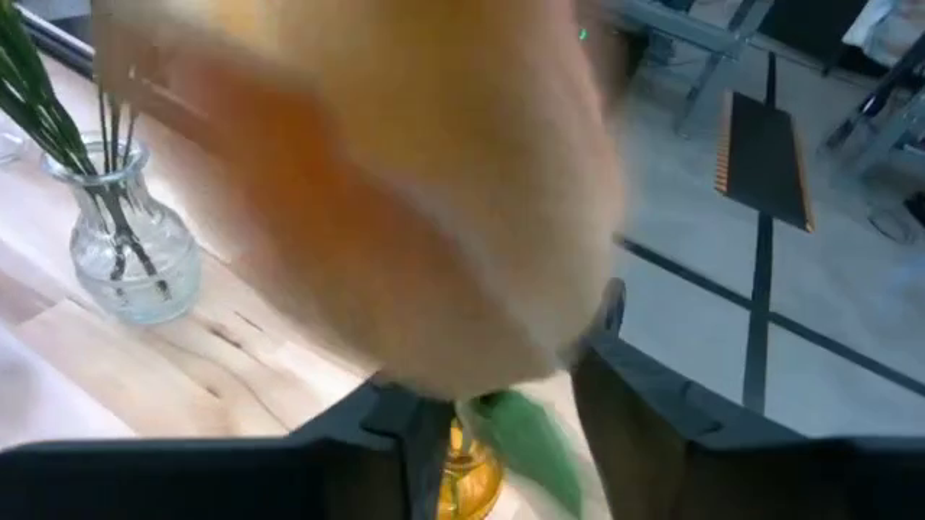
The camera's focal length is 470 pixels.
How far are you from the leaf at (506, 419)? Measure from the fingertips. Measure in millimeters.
22 mm.
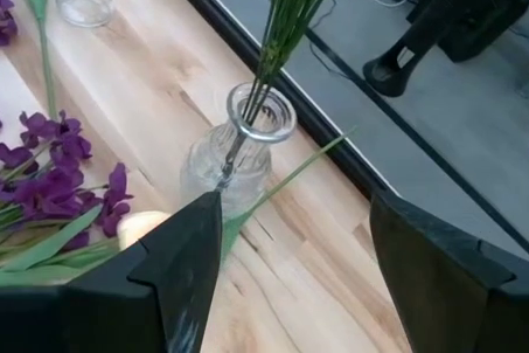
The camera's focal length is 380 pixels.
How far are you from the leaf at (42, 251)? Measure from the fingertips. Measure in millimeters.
241 mm.
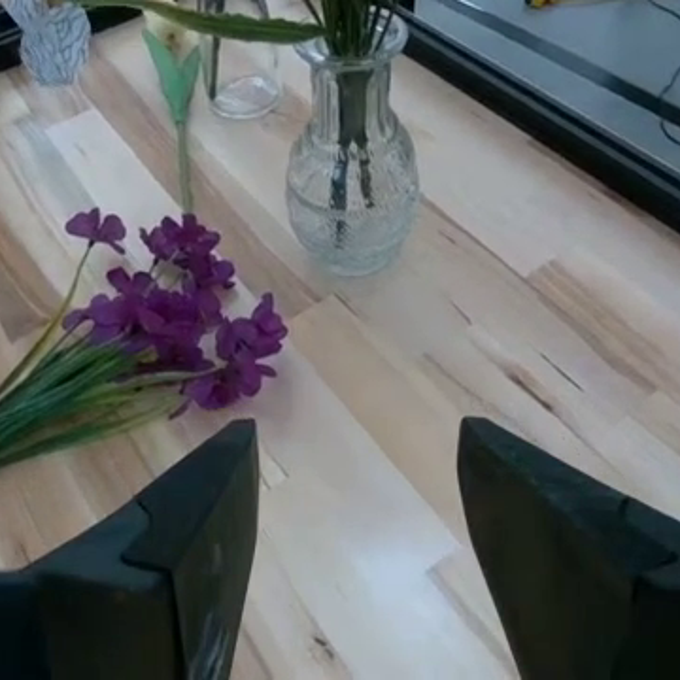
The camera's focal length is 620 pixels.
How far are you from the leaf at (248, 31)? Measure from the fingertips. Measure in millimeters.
196 mm.
